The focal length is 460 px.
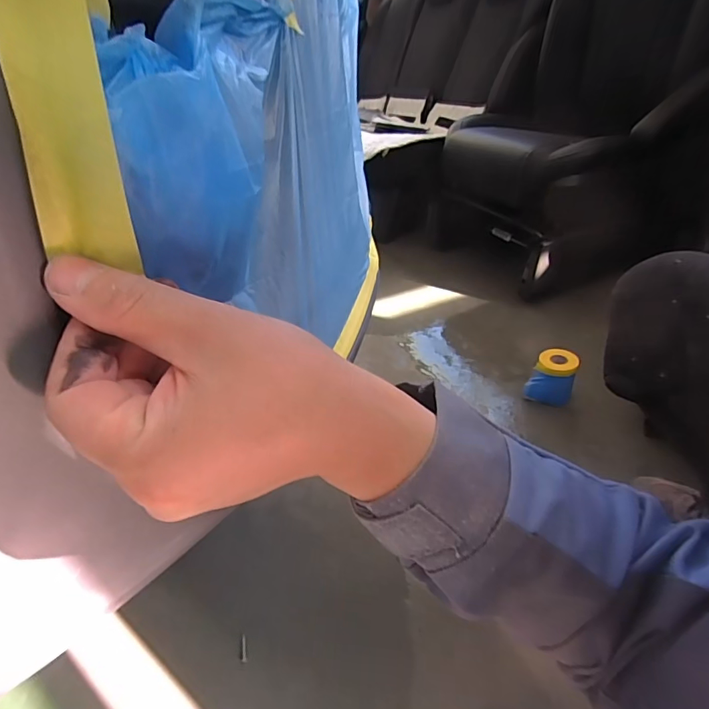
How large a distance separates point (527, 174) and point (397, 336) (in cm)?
48.3

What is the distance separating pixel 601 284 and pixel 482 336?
31.4 cm

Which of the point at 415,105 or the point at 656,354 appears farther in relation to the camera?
the point at 415,105

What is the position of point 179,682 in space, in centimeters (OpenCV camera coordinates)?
(-21.5, 40.3, 56.3)

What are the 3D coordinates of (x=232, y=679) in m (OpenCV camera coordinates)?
(-0.152, 0.405, 0.571)

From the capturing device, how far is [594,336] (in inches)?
39.86

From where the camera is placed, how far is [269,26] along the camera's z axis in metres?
0.245

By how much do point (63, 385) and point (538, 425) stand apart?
85.1 centimetres

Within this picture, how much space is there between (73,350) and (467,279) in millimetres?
1253

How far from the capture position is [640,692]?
0.201 metres

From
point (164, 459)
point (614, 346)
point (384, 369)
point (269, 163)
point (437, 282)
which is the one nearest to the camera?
point (164, 459)

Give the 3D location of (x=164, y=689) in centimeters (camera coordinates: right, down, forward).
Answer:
(-23.1, 40.7, 55.7)

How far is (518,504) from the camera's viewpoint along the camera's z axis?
21.0 centimetres

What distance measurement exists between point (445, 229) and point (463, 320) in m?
0.448

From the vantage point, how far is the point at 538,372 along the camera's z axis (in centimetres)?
87.9

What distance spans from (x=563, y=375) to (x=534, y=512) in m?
0.724

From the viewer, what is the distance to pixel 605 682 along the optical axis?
8.80 inches

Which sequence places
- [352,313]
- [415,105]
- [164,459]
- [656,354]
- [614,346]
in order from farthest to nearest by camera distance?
[415,105]
[614,346]
[656,354]
[352,313]
[164,459]

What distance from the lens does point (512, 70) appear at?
148.0 cm

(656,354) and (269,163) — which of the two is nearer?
(269,163)

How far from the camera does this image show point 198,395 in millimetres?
146

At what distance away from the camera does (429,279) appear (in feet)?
4.458

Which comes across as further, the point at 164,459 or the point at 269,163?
the point at 269,163
